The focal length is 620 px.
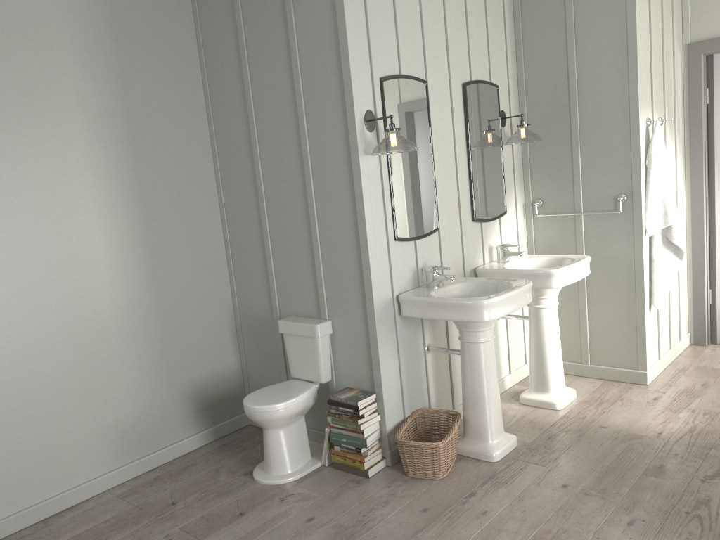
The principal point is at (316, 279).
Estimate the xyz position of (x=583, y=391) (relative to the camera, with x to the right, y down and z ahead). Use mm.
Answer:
(1744, 728, 4054)

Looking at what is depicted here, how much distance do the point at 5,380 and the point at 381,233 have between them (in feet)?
6.57

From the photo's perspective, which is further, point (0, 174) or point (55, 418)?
point (55, 418)

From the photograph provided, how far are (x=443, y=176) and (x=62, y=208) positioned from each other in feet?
6.89

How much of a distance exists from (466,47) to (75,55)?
2.24 m

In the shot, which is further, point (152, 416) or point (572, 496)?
point (152, 416)

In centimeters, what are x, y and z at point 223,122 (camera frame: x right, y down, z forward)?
(-56, -95, 374)

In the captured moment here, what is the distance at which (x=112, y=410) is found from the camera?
344 centimetres

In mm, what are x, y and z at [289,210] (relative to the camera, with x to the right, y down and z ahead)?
(-152, -389, 3495)

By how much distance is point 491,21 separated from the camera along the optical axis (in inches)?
156

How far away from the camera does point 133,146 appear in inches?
137

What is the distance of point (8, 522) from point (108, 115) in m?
2.14

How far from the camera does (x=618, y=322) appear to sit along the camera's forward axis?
4.09m

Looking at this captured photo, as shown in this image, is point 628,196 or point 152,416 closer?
point 152,416

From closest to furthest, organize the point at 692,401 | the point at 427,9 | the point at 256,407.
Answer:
the point at 256,407 → the point at 427,9 → the point at 692,401

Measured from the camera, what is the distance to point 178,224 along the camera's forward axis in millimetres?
3708

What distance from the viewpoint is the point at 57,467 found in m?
3.22

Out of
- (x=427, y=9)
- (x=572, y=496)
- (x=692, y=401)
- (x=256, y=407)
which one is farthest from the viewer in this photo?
(x=692, y=401)

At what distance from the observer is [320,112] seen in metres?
3.20

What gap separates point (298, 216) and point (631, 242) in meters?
2.16

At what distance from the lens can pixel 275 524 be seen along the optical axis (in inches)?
113

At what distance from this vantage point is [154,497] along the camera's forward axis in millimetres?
3273

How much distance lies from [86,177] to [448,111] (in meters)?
2.07
